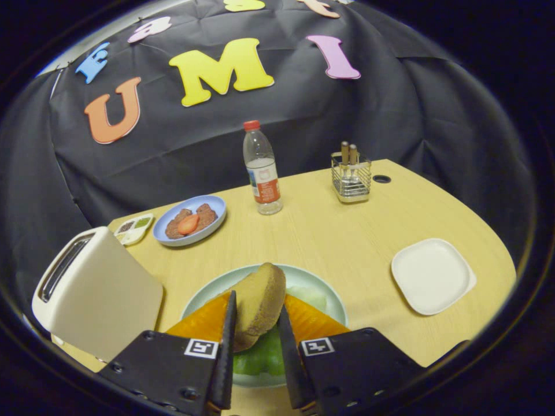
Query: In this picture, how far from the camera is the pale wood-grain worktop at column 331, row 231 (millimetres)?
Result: Around 347 mm.
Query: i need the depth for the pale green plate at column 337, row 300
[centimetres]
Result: Somewhere near 18.4 cm.
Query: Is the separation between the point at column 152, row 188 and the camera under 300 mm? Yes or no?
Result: No
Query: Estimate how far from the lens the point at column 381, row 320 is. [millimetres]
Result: That's 160 mm.
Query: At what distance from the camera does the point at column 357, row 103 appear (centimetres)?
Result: Around 61.7 cm.
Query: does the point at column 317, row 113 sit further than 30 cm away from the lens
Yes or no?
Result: Yes
